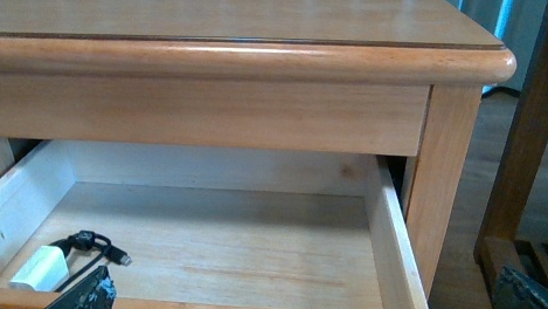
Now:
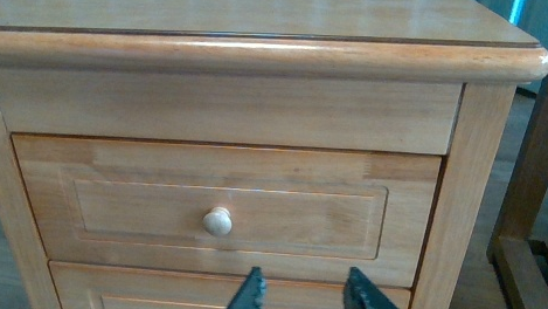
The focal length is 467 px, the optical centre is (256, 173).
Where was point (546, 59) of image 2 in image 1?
[510, 60]
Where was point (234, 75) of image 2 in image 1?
[203, 79]
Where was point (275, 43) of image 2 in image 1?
[242, 47]
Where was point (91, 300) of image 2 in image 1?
hidden
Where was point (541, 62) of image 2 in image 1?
[505, 64]
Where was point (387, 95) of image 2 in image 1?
[355, 97]
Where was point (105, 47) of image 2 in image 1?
[75, 52]
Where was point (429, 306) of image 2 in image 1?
hidden
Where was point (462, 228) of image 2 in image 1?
[435, 229]
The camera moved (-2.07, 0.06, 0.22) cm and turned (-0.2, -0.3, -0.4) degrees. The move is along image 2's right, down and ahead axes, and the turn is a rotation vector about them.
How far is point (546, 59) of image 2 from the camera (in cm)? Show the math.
In image 1: (510, 60)
Lens distortion: small
Corrected for the turn = (510, 60) rotated by (0.2, 0.3, 0.4) degrees = (514, 60)
Parallax in x = 514 - 546 = -32 px
Pixels from centre = 514 - 256 = 258 px
Depth = (focal length · move right - pixels from centre · move ahead) / parallax = (467 · (-2.07) - 258 · 0.22) / (-32) = (-966.69 - 56.76) / (-32) = -1023.45 / (-32) = 32.0 cm
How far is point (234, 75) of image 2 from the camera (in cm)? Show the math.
In image 1: (203, 79)
Lens distortion: small
Corrected for the turn = (203, 79) rotated by (0.2, 0.3, 0.4) degrees = (206, 77)
Parallax in x = 206 - 234 = -28 px
Pixels from centre = 206 - 256 = -50 px
Depth = (focal length · move right - pixels from centre · move ahead) / parallax = (467 · (-2.07) - (-50) · 0.22) / (-28) = (-966.69 - (-11)) / (-28) = -955.69 / (-28) = 34.1 cm
